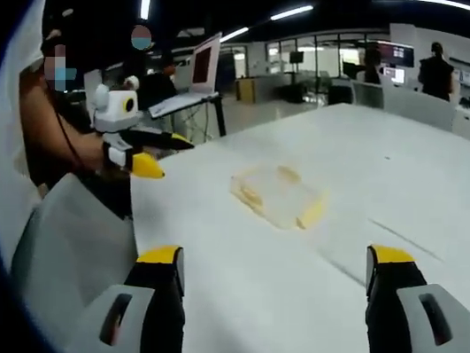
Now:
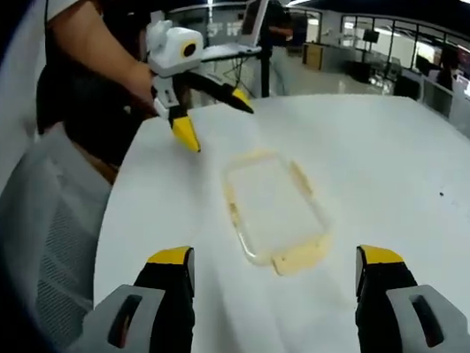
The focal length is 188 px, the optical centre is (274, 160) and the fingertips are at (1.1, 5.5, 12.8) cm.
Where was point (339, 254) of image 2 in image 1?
[335, 208]
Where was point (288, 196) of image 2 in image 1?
[285, 186]
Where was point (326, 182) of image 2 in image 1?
[308, 172]
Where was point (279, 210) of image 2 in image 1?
[282, 196]
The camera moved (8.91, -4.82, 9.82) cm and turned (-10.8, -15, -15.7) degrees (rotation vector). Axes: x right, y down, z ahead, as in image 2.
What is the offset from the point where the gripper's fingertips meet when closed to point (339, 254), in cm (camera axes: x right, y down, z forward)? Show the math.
Same point in image 1: (335, 208)
Lens distortion: too large to triangulate
Depth ≈ 18.9 cm
Right of the camera ≈ 7.6 cm
Down from the camera ≈ 10.9 cm
From the fingertips = (right, down, depth) − fingertips = (7.6, 10.9, 18.9) − (1.1, 5.5, 12.8) = (6.5, 5.4, 6.1) cm
Would the fingertips close on that exact spot? no
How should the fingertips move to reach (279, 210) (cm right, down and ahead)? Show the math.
Same point in image 1: (282, 196)
Lens distortion: small
Corrected for the turn = (282, 196) rotated by (10.8, 15, 15.7) degrees = (326, 169)
Shift in x = 326 − 279 = 47 px
Pixels from centre = 326 − 274 = 52 px
Depth = (focal length × move right − pixels from centre × move ahead) ÷ shift = (188 × 8.91 − 52 × 9.82) ÷ 47 = (1675.08 − 510.64) ÷ 47 = 1164.44 ÷ 47 = 24.8 cm
Right of the camera ≈ 0.7 cm
Down from the camera ≈ 6.9 cm
From the fingertips = (right, down, depth) − fingertips = (0.7, 6.9, 24.8) − (1.1, 5.5, 12.8) = (-0.4, 1.4, 12.0) cm
Would the fingertips close on that exact spot? no
